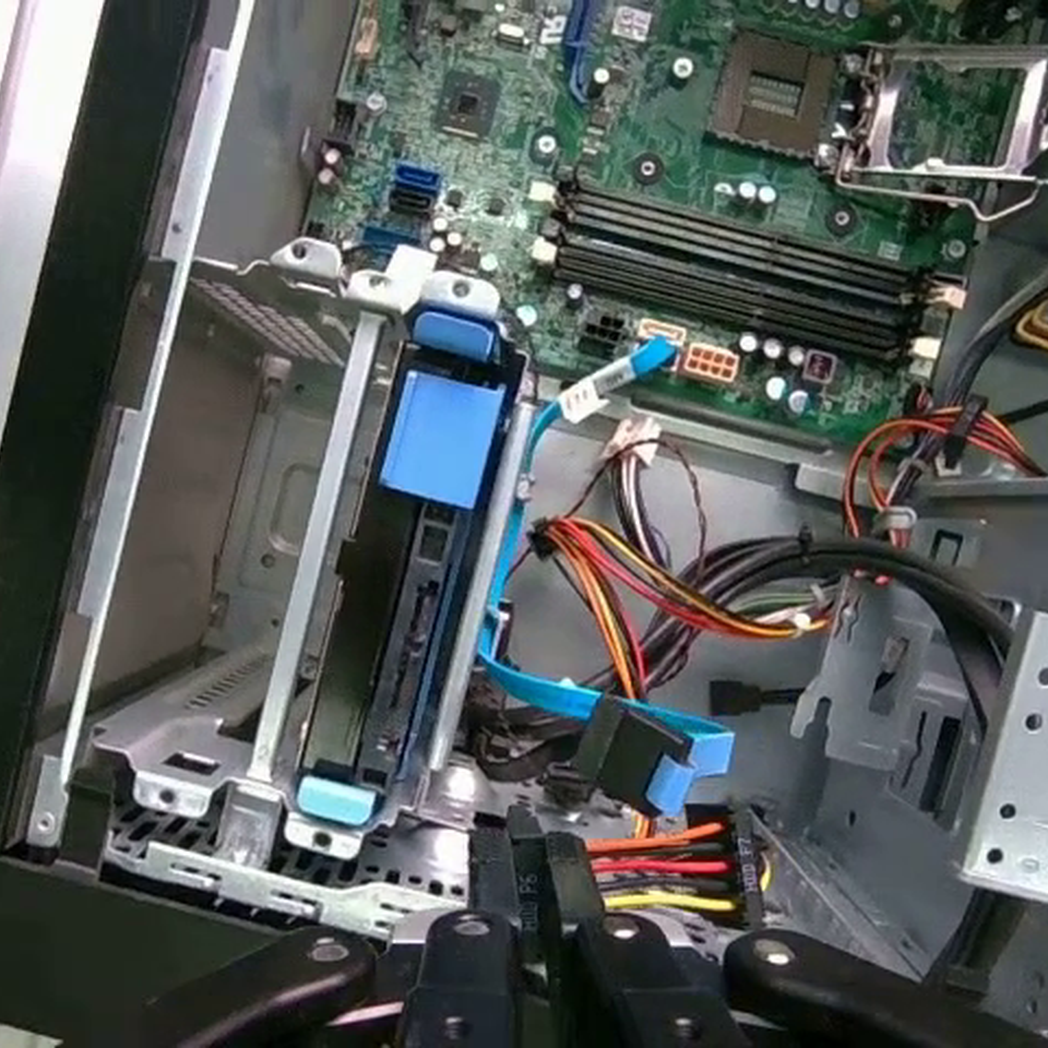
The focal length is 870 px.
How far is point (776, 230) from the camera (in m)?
0.32
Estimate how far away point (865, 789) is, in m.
0.30
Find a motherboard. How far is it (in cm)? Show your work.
Pixel: (621, 162)
Endpoints: (336, 99), (974, 235)
Span in the image = sqrt((974 - 336)^2 + (235 - 99)^2) = 652 px
True span ≈ 24.4 cm
Depth = focal length * true span / span in the image = 870 * 24.4 / 652 = 32.6 cm
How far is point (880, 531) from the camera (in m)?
0.31
